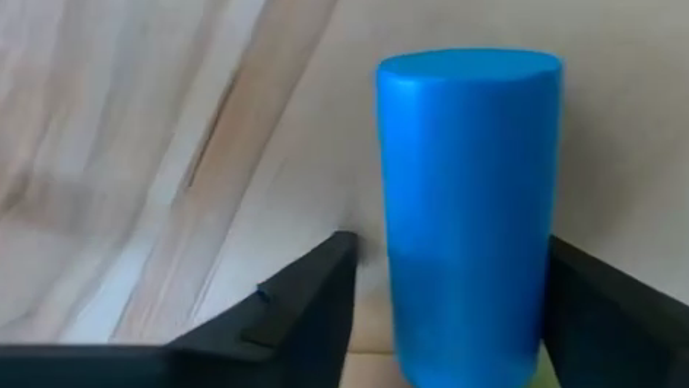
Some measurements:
Shift needed to aim at the blue cylinder at (470, 222), excluding any forward motion? 0.0 centimeters to the right, 2.2 centimeters up
